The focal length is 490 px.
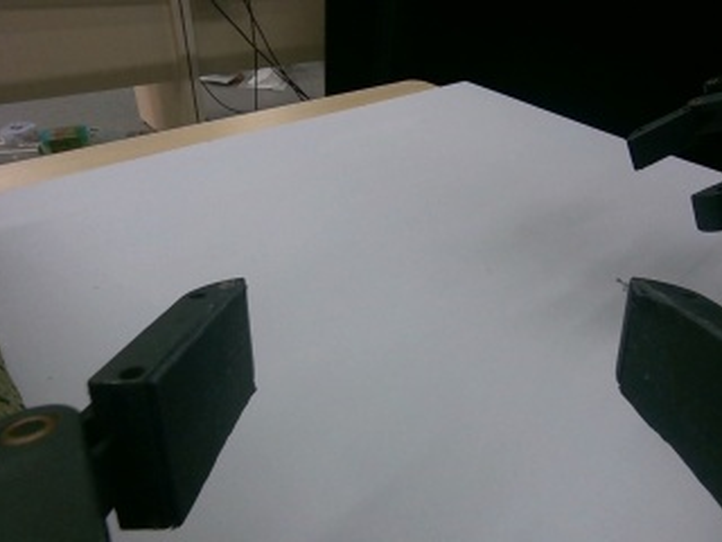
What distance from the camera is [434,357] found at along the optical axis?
28.1cm

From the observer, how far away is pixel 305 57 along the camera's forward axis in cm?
187.1

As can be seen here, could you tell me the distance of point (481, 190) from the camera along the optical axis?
45.2 centimetres

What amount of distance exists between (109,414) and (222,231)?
1.038 ft

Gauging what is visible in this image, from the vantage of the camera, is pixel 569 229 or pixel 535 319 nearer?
pixel 535 319

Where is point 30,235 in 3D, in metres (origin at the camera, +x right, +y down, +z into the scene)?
(-0.226, -0.024, 0.352)

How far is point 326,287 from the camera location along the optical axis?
0.326 meters

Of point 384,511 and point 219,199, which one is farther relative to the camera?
point 219,199

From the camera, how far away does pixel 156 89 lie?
5.909ft

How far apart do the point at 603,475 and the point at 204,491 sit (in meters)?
0.183

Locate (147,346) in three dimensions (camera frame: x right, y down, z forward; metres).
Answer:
(-0.031, 0.011, 0.074)

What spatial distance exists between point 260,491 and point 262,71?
6.252 feet

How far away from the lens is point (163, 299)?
30.8 centimetres

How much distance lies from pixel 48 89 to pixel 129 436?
173.1 cm

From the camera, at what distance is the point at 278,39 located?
1.777 meters

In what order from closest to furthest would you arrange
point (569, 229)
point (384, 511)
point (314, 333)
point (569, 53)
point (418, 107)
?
point (384, 511) < point (314, 333) < point (569, 229) < point (418, 107) < point (569, 53)

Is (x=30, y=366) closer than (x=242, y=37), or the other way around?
(x=30, y=366)

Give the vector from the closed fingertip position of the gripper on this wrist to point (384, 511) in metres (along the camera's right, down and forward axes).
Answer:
(-0.008, 0.095, 0.096)

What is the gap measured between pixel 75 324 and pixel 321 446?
0.530 feet

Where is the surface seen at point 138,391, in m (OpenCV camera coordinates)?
(-0.029, 0.016, 0.066)

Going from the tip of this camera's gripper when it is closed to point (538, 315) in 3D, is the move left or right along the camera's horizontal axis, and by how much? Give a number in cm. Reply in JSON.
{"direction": "right", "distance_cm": 9.9}

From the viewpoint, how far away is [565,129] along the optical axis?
58.8 centimetres

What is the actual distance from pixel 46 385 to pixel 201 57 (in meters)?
1.649

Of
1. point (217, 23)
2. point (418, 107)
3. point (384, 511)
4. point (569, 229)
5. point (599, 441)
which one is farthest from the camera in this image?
point (217, 23)

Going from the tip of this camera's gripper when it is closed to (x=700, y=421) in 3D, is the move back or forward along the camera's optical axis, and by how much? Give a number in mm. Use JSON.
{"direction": "back", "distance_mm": 38}

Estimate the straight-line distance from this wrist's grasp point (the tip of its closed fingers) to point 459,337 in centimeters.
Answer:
19.1

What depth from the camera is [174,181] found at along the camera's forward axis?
427 millimetres
